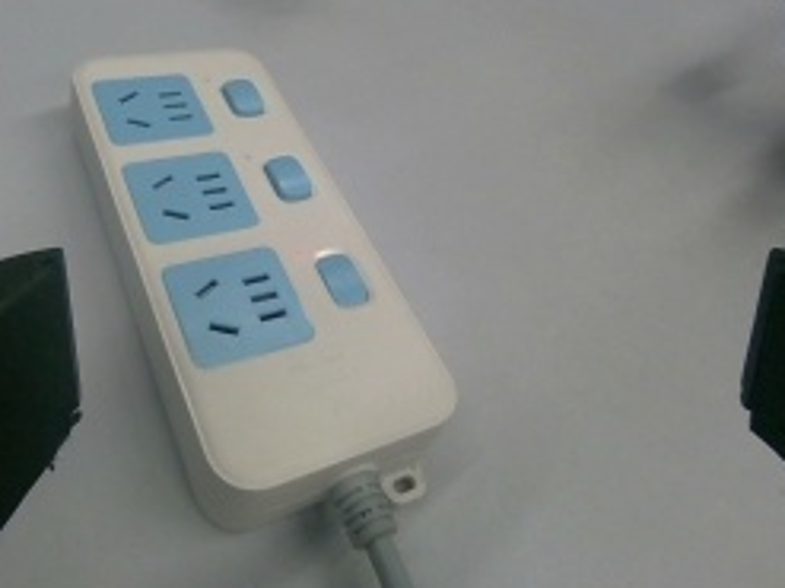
The breadth of the power strip at (306,386) is about 7.2 cm.
